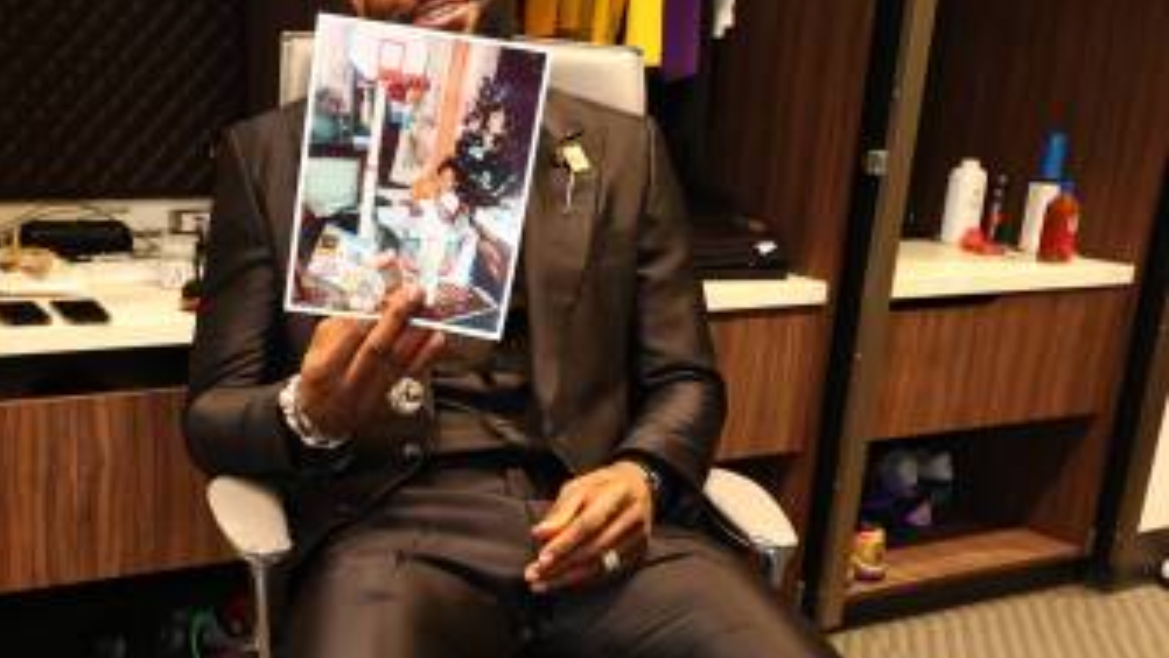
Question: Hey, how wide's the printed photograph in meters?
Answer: 0.2 m

